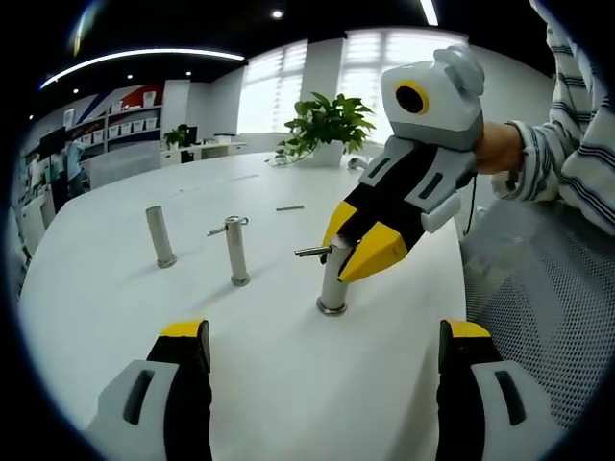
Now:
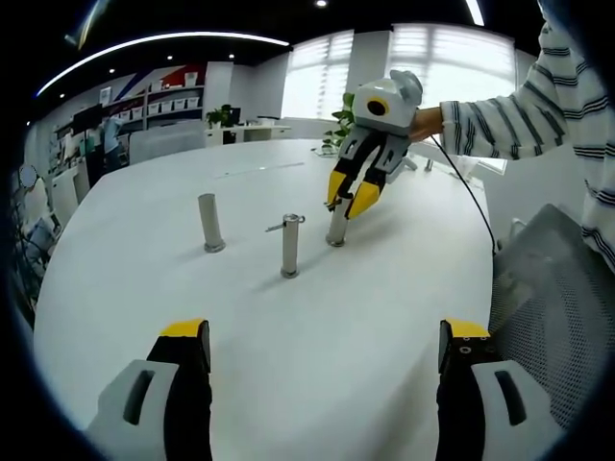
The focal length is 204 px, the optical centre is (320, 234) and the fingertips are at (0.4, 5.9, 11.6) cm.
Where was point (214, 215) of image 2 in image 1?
[162, 227]
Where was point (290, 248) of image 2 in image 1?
[236, 252]
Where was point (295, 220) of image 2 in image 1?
[236, 221]
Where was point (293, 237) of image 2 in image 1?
[236, 239]
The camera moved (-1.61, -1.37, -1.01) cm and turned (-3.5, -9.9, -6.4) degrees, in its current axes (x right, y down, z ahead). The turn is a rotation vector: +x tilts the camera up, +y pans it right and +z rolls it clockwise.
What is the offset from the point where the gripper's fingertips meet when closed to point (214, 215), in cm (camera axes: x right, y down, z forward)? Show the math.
Match in image 1: (162, 227)
Lens distortion: too large to triangulate
Depth by eye ≈ 19.9 cm
Right of the camera ≈ -11.5 cm
Down from the camera ≈ -2.1 cm
From the fingertips = (right, down, depth) − fingertips = (-11.5, -2.1, 19.9) − (0.4, 5.9, 11.6) = (-11.9, -8.0, 8.3) cm
Between the fingers? no
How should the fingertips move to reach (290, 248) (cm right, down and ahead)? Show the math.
Match in image 1: (236, 252)
Lens distortion: too large to triangulate
Depth by eye ≈ 18.3 cm
Right of the camera = (x − centre x) × depth ÷ focal length = (290 − 320) × 18.3 ÷ 204 = -2.7 cm
Down from the camera = (y − centre y) × depth ÷ focal length = (248 − 234) × 18.3 ÷ 204 = 1.3 cm
From the fingertips = (right, down, depth) − fingertips = (-2.7, 1.3, 18.3) − (0.4, 5.9, 11.6) = (-3.1, -4.6, 6.7) cm
Between the fingers? no
